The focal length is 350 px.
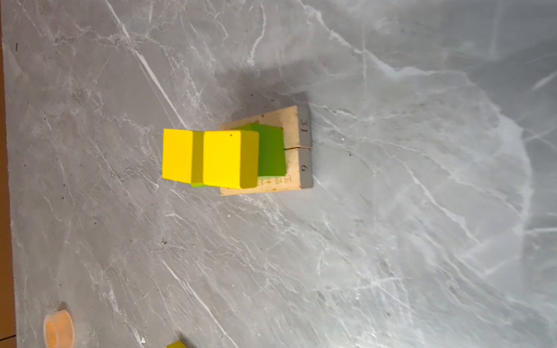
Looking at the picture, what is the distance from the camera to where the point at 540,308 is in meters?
0.150

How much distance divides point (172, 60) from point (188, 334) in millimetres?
231

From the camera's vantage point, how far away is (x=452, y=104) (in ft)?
0.575

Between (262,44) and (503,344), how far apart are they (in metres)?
0.226

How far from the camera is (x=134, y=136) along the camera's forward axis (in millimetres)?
370

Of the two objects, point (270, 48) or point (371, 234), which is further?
point (270, 48)

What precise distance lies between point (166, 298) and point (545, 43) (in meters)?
0.337

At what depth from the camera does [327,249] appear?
0.224m

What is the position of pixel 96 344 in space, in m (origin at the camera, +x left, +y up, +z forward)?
(0.217, -0.193, 0.435)

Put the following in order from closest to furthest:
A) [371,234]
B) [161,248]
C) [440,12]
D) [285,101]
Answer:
[440,12]
[371,234]
[285,101]
[161,248]

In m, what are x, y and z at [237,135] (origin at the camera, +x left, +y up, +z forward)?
(0.021, 0.019, 0.192)

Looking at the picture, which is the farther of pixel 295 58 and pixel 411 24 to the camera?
pixel 295 58

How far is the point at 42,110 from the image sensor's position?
523mm

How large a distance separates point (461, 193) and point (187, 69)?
24.1cm

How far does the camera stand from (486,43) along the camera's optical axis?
6.51 inches

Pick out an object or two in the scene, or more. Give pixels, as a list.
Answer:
- small orange ring (59, 331)

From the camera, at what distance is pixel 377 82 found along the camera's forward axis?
20.2 centimetres

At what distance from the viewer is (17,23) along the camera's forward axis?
0.575 metres
